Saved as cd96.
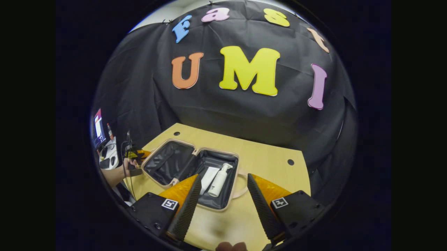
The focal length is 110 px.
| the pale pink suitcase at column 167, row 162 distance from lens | 475 millimeters |
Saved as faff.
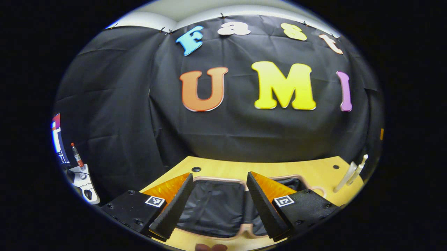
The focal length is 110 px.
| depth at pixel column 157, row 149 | 750 millimeters |
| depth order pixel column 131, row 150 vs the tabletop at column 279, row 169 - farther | Pixel column 131, row 150 |
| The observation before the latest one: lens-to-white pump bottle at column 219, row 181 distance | 424 millimeters |
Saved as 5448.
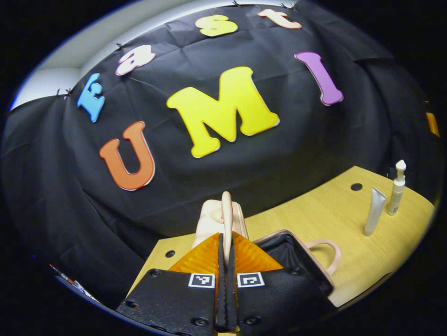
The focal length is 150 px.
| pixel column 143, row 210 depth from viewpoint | 578 millimeters |
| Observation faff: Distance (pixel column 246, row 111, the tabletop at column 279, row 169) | 379 millimeters |
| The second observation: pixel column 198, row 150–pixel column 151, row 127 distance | 416 millimeters |
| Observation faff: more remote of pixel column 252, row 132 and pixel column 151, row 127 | Pixel column 151, row 127 |
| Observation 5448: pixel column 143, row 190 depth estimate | 552 millimeters |
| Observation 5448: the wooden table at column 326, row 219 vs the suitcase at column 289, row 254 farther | The wooden table |
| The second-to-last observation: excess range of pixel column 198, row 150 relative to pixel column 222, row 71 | 139 millimeters |
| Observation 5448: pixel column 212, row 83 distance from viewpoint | 443 millimeters |
